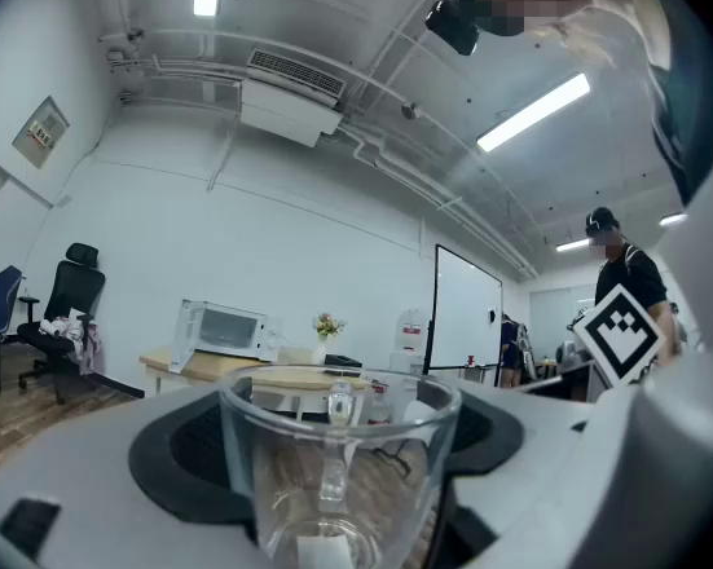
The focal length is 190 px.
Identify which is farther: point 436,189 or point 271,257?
point 436,189

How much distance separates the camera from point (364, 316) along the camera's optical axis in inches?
85.24

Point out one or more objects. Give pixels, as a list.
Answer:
- clear glass cup (340, 470)

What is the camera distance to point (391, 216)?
258.8 centimetres

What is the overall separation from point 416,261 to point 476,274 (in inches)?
39.99

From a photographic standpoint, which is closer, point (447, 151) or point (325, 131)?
point (325, 131)

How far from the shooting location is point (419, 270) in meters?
2.68

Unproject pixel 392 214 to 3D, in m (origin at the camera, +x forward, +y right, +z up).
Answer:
(2.607, 0.509, 0.972)

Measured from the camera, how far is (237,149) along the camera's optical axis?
1713mm

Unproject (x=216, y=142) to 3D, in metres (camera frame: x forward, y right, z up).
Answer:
(1.586, -1.542, 1.622)

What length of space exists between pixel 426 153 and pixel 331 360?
8.841 ft

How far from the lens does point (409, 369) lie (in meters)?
1.97

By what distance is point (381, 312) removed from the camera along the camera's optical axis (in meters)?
2.28

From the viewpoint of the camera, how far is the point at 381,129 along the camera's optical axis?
184.1 centimetres

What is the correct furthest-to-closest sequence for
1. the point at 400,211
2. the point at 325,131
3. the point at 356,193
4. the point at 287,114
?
1. the point at 400,211
2. the point at 356,193
3. the point at 325,131
4. the point at 287,114

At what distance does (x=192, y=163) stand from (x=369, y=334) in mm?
2724

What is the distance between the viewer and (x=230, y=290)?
1.54 meters

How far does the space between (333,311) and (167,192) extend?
212.0 cm
